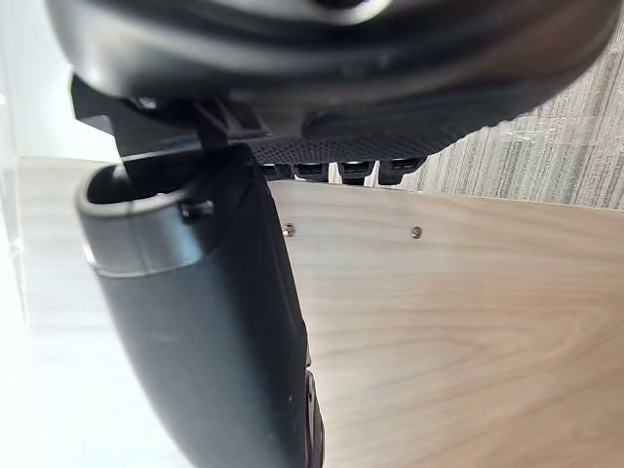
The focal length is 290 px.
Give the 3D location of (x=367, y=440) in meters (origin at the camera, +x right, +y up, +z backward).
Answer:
(0.038, -0.154, -0.227)

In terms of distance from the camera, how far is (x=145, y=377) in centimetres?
6.1

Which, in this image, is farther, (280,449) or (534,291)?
(534,291)

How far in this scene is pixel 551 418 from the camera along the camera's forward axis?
28.0 centimetres

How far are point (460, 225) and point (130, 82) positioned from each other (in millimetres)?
213

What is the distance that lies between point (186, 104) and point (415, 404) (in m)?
0.26

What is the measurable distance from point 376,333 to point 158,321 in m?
0.18

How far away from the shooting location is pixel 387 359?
21.8cm

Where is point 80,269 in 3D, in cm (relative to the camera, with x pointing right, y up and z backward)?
(-11.0, -1.4, -13.7)

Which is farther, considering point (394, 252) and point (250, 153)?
point (394, 252)

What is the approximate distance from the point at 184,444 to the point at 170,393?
0.049 ft

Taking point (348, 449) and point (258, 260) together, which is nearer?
point (258, 260)

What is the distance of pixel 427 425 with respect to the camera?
0.791 feet

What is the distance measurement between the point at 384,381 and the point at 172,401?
7.58 inches

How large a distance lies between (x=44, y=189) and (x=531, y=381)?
370 millimetres

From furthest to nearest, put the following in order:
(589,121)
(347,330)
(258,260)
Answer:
(589,121) > (347,330) > (258,260)

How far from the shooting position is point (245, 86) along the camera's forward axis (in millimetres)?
48

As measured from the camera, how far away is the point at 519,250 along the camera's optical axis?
232 mm

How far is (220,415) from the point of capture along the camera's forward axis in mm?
64

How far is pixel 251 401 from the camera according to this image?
6.5 centimetres

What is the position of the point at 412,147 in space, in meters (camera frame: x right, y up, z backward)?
(0.023, 0.022, -0.071)

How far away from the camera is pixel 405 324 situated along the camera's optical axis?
214mm

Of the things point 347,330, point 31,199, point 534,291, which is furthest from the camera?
point 534,291
